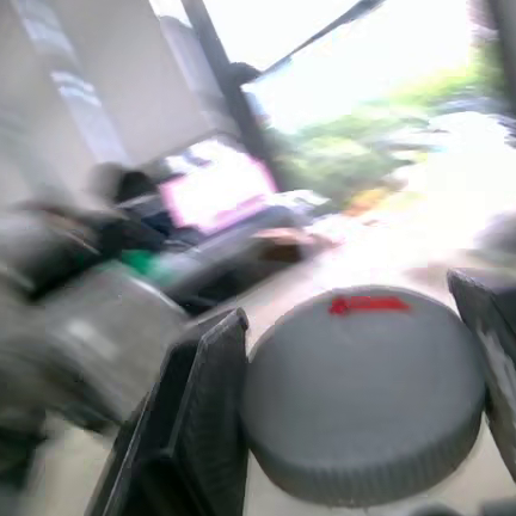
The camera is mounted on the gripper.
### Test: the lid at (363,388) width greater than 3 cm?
Yes.

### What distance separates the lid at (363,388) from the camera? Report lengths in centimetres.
8.2 cm.

